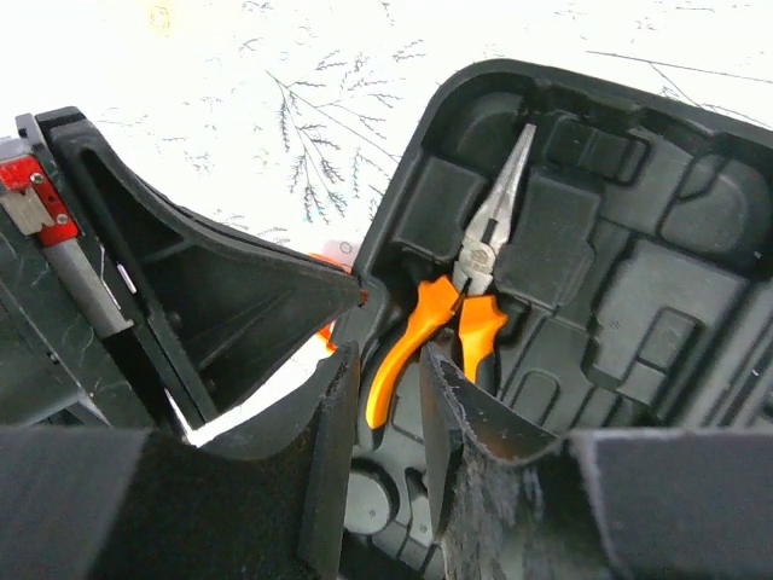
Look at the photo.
Along the gripper's pointing direction, the pliers lie ahead of the fingertips by 5.0cm.
The forward distance from the fingertips along the approach axis to the case seen at (634,266) is 4.1cm.
Measured left/right from the fingertips, the pliers sit 2.2cm right.
To reach the case seen at (634,266), the hand has to go right.
